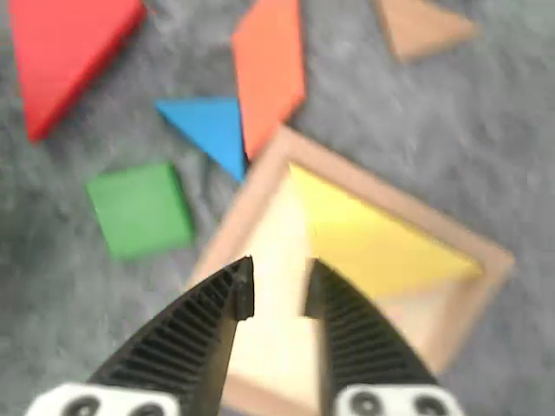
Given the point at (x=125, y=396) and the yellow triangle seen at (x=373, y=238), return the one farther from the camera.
The yellow triangle seen at (x=373, y=238).

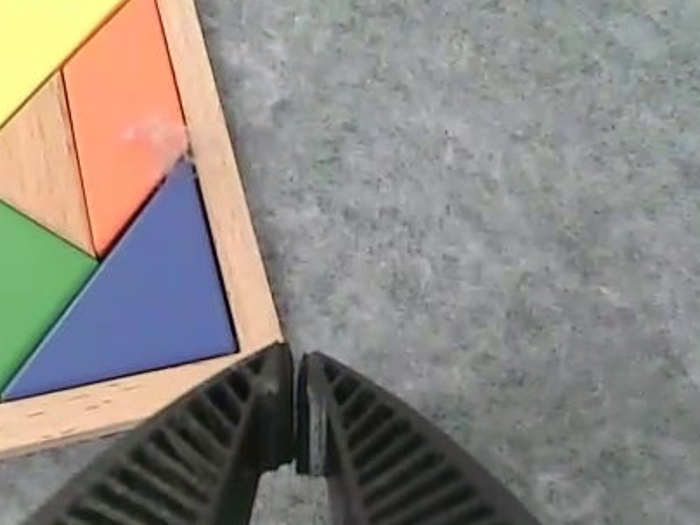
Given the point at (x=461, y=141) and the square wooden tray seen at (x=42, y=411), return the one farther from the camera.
The point at (x=461, y=141).

